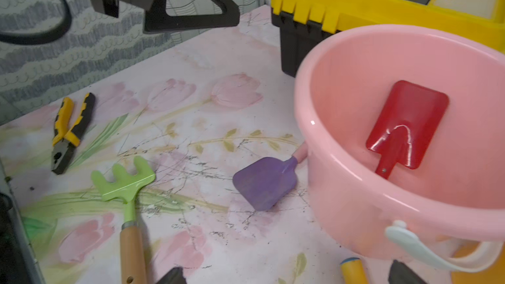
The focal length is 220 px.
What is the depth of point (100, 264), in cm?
27.3
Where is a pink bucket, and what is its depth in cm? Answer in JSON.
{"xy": [503, 180], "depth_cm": 19.4}
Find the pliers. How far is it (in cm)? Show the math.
Location: (67, 138)
Edges: (54, 125), (81, 136)
Span in pixels = √((81 - 54)² + (136 - 125)²) = 29 px
True span ≈ 4.9 cm
Depth = focal length · true span / span in pixels = 220 · 4.9 / 29 = 37.2 cm
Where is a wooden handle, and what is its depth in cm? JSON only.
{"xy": [132, 254], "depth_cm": 26.0}
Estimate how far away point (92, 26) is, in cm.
47.1
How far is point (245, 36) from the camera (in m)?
0.60
